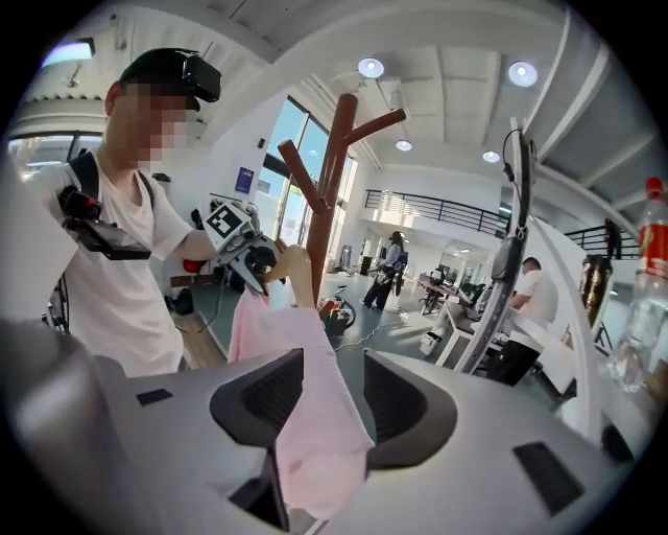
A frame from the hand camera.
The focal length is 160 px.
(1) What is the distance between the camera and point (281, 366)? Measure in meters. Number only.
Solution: 0.073
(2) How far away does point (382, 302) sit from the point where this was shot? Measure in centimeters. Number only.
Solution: 314.6
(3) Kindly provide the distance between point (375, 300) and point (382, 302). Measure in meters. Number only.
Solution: 0.158
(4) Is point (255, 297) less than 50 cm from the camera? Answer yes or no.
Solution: Yes.
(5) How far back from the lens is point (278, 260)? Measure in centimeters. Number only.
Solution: 30.6
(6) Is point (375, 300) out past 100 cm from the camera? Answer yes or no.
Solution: Yes.
